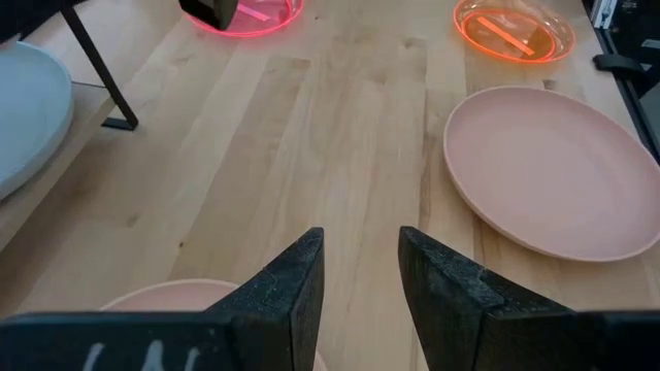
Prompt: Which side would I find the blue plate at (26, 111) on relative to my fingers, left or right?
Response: left

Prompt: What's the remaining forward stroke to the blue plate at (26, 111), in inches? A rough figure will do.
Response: 6 in

